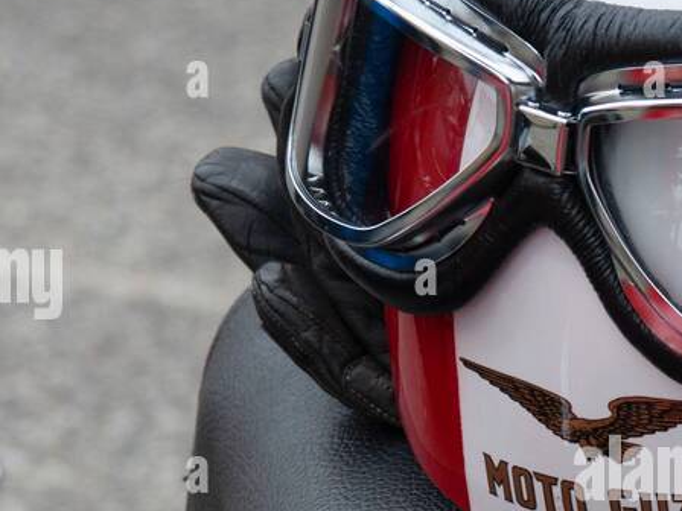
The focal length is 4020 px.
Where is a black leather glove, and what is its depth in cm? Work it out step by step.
Pixel: (294, 269)
Endpoints: (235, 146), (379, 422)
Apparent size = sqrt((379 - 235)^2 + (422 - 146)^2) = 311 px
True size ≈ 8.3 cm
Distance = focal length * true size / apparent size = 4020 * 8.3 / 311 = 107.3 cm
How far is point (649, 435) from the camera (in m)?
0.97
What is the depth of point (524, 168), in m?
0.95
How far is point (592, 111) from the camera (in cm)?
93.1
